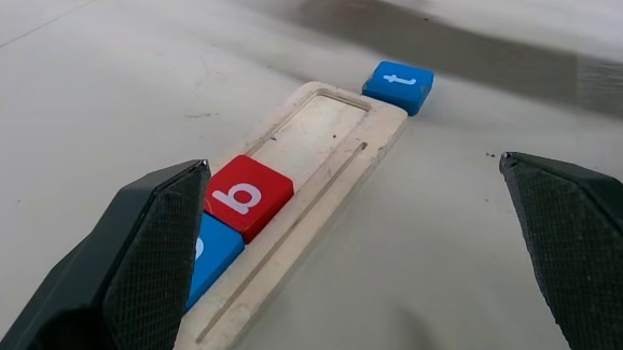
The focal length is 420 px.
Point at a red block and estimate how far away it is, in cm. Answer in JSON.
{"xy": [246, 193], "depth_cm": 16.8}
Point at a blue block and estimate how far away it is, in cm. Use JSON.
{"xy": [401, 85], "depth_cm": 22.2}
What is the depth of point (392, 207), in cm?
17.5
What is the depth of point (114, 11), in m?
0.333
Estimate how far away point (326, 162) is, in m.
0.192
